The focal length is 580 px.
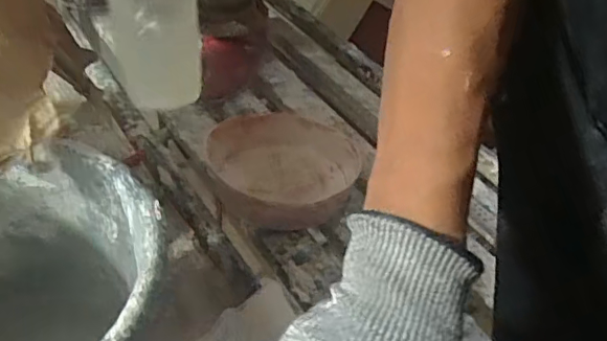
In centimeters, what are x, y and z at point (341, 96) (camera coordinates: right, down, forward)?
(6.7, -13.2, 104.6)

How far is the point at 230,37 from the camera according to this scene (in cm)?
100.1

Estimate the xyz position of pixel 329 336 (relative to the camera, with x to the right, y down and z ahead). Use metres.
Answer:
(0.012, 0.080, 0.282)

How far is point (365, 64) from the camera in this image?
1.117 metres

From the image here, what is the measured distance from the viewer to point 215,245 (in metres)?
0.741

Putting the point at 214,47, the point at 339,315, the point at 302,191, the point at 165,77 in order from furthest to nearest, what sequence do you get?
the point at 214,47
the point at 302,191
the point at 165,77
the point at 339,315

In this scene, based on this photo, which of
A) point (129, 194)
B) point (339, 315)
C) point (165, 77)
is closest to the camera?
point (339, 315)

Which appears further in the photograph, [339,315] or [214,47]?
[214,47]

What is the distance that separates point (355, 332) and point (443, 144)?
103 mm

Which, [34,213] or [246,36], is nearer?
[34,213]

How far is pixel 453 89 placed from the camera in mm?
305

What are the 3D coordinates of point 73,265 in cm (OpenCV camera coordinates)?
(-23.8, 9.8, 59.6)

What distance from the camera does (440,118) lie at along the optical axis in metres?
0.303

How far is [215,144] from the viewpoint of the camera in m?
0.828

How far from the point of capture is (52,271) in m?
0.592

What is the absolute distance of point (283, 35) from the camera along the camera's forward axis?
1.184 metres

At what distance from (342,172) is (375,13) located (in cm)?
170.4

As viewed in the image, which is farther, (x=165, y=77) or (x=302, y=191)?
(x=302, y=191)

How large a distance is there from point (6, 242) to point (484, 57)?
0.479m

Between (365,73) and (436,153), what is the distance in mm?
827

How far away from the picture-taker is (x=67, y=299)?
605mm

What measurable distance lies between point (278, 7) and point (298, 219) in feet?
2.168

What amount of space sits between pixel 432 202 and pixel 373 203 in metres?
0.033
